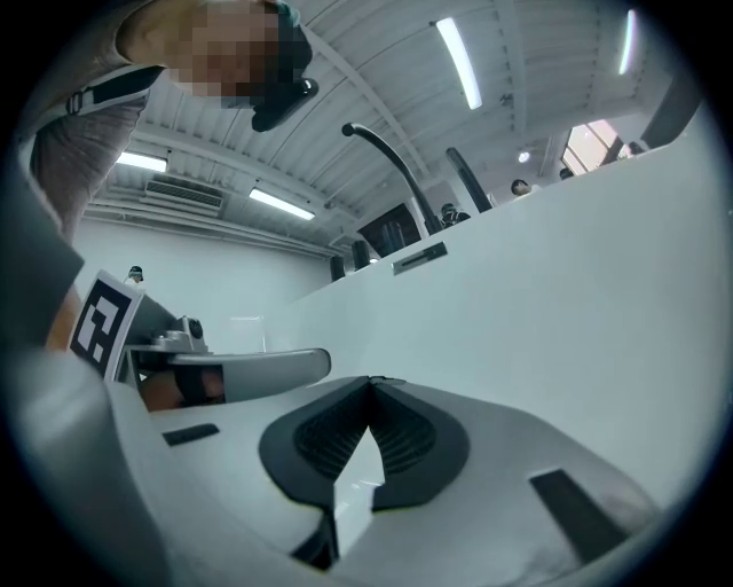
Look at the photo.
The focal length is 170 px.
Depth difference? the spot at pixel [315, 170] vs. the spot at pixel [373, 334]. Measure in millimeters. Number only. 1987
Under 500 millimeters from the camera, the spot at pixel [465, 297]? True or false? True.
So which is further, the spot at pixel [326, 306] or the spot at pixel [456, 232]? spot at pixel [326, 306]
does the spot at pixel [381, 261] sit closer to the lens than the spot at pixel [501, 198] does
True or false? True.
